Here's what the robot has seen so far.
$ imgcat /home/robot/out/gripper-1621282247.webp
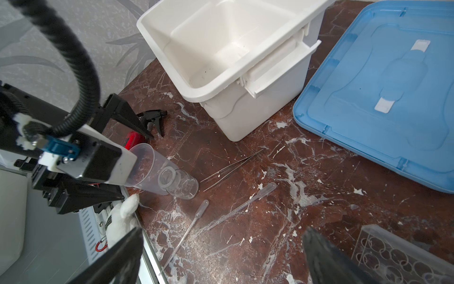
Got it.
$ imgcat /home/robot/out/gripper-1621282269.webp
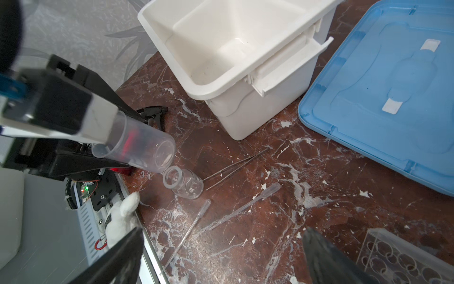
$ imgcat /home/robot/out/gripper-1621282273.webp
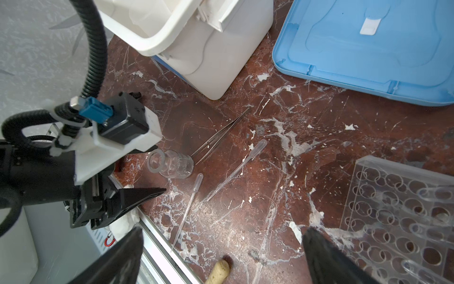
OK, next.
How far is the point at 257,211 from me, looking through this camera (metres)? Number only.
0.252
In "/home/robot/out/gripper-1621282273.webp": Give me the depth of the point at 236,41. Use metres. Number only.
0.238
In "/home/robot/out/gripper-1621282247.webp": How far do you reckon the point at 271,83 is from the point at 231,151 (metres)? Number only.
0.163
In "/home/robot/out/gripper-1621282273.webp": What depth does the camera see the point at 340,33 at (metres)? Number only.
0.254
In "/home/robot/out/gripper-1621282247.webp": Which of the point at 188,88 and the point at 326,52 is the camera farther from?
point at 326,52
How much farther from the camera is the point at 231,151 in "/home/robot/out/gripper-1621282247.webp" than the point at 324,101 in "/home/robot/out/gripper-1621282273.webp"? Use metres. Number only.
0.089
